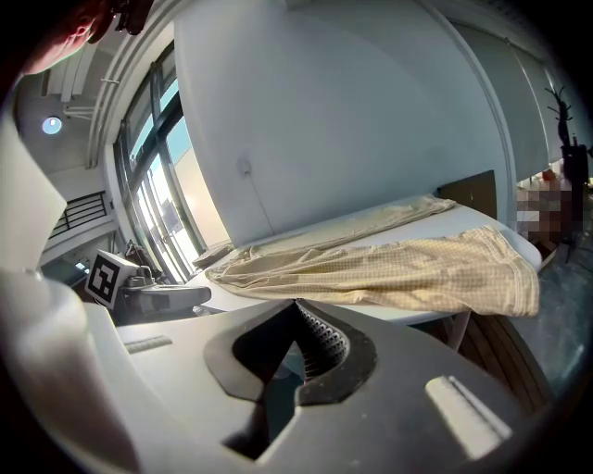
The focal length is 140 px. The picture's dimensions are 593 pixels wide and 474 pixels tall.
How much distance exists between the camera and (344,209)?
0.78 meters

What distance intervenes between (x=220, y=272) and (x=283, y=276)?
1.230ft

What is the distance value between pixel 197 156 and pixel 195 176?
2.012 feet

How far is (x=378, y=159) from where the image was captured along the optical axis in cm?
64.5

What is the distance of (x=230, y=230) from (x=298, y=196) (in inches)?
24.48

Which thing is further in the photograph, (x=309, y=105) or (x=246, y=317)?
(x=309, y=105)

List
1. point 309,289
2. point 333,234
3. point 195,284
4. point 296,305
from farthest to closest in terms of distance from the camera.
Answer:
1. point 195,284
2. point 333,234
3. point 309,289
4. point 296,305

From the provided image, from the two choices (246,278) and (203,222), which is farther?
(203,222)

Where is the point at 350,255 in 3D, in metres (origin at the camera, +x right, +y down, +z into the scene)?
(0.122, 0.051, 0.304)

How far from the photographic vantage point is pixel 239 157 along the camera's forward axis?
0.84 metres

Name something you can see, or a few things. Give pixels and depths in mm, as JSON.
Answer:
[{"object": "pants", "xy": [389, 268], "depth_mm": 204}]

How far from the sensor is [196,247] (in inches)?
65.15

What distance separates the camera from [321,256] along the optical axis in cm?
34.9

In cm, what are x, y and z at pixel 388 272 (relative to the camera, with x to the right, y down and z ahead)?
(14.8, 6.4, 19.7)

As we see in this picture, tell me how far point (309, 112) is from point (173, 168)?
1887 millimetres

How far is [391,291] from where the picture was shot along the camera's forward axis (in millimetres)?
163

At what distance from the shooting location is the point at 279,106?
2.186ft

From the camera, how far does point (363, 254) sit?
261 millimetres
